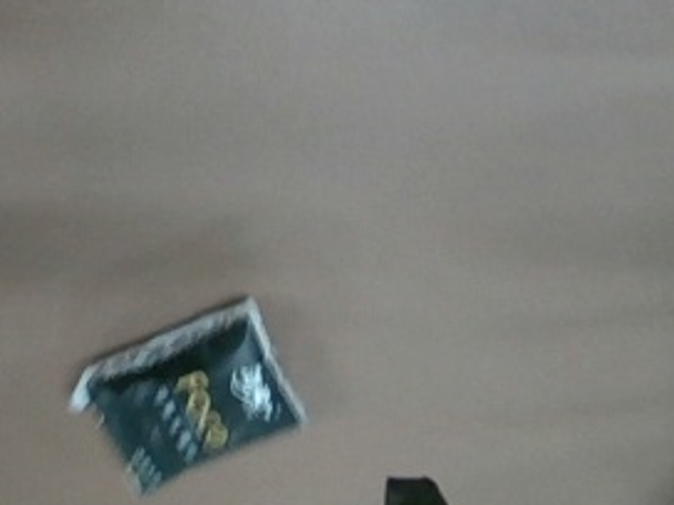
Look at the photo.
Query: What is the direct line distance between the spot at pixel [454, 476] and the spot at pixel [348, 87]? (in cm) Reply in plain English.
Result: Just about 17.5 cm.
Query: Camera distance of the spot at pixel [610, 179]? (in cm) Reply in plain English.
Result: It's 39.7 cm away.
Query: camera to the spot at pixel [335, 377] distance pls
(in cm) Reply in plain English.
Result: Its depth is about 41.1 cm.
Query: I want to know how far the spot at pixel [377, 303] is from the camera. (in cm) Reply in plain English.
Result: 40.2 cm from the camera.
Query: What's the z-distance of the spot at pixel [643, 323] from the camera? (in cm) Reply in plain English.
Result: Around 42.0 cm.
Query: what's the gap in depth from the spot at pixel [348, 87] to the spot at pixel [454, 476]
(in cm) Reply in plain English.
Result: It's 6.4 cm deeper.
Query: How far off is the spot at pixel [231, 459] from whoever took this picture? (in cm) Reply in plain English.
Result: It's roughly 41.7 cm from the lens.
